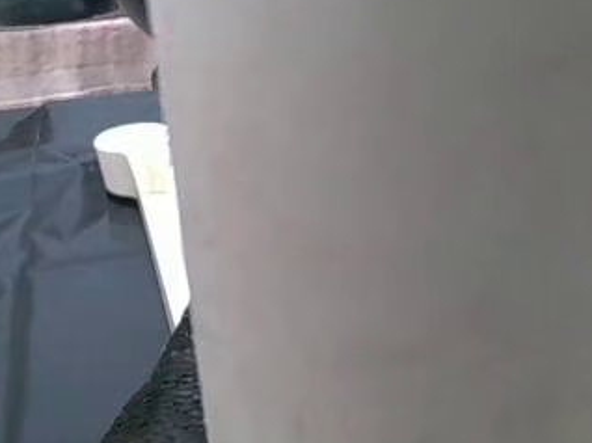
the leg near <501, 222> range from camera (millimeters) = 47
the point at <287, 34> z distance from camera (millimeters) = 47
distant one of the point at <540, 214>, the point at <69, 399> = point at <69, 399>
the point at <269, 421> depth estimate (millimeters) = 61
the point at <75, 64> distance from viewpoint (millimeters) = 1164
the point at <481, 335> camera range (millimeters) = 50
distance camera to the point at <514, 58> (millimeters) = 43
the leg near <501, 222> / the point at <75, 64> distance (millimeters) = 1193
